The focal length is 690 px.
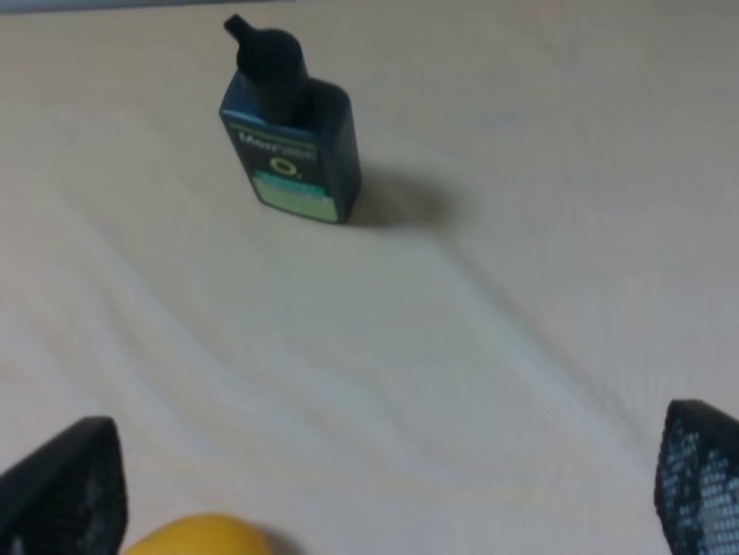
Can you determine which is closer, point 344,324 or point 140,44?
point 344,324

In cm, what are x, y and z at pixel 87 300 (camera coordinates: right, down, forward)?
(-18.2, 1.2, 45.7)

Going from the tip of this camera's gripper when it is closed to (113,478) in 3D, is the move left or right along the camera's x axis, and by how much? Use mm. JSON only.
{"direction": "left", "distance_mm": 45}

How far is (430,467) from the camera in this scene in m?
0.390

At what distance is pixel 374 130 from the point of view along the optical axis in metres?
0.481

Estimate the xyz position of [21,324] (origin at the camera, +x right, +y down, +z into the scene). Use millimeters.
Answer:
(-224, 27, 456)

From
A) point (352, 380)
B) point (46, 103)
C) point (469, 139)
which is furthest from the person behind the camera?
point (46, 103)

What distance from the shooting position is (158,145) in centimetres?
49.8

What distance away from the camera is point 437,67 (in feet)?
1.623

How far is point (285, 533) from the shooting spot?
386 millimetres

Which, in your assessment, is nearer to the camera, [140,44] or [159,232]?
[159,232]

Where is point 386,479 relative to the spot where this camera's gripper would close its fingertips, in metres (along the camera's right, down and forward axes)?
(0.006, 0.080, 0.271)

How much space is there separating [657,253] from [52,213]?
15.70 inches

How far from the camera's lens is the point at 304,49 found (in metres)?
0.516

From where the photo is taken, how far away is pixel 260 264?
0.452 m

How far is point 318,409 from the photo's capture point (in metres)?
0.410

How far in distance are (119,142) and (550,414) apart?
0.348 meters

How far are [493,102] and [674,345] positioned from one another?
0.198 meters

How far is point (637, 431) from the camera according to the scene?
1.261 feet

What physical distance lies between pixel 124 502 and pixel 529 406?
31.2cm

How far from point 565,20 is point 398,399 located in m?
0.296

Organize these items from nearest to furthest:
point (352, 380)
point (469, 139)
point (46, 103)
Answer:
point (352, 380), point (469, 139), point (46, 103)

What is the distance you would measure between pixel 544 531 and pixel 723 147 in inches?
10.36

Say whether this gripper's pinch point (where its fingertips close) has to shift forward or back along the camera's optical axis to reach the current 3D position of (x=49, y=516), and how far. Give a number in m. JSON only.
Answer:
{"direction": "back", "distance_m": 0.028}

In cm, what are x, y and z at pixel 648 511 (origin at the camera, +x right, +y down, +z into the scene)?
(14.8, 12.0, 36.9)

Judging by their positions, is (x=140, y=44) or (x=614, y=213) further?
(x=140, y=44)

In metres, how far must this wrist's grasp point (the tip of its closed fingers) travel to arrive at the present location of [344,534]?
0.284
